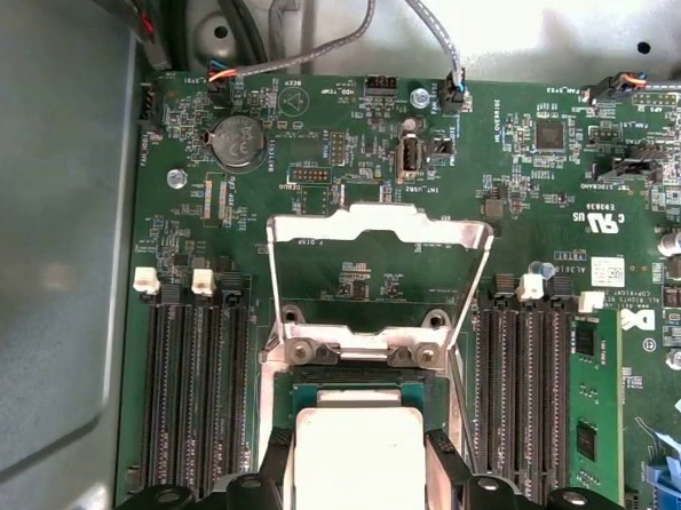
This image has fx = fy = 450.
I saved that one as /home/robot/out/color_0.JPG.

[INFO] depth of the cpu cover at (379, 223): 12.0cm
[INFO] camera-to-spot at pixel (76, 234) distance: 14.2cm
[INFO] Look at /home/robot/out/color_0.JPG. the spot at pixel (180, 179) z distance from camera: 17.6cm
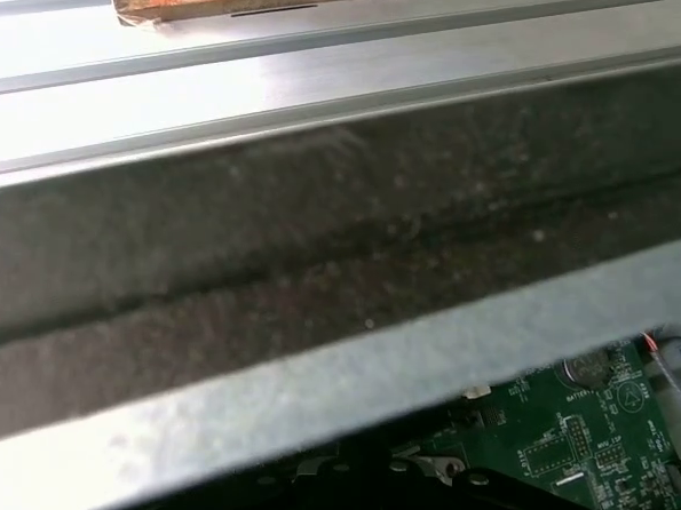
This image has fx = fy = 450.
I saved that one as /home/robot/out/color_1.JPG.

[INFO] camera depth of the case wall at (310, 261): 2.7cm
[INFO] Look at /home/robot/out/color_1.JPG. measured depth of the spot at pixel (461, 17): 24.3cm
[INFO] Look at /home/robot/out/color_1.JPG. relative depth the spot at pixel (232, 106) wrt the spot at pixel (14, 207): 18.9cm
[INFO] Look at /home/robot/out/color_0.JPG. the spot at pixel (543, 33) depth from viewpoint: 19.9cm
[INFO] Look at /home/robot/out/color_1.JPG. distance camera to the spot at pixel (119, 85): 20.5cm
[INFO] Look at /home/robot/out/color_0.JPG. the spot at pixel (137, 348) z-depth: 17.0cm
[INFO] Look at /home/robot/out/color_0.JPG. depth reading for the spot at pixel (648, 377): 17.3cm
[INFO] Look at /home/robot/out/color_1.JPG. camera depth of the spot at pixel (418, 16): 23.9cm
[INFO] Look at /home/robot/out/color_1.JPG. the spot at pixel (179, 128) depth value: 20.6cm
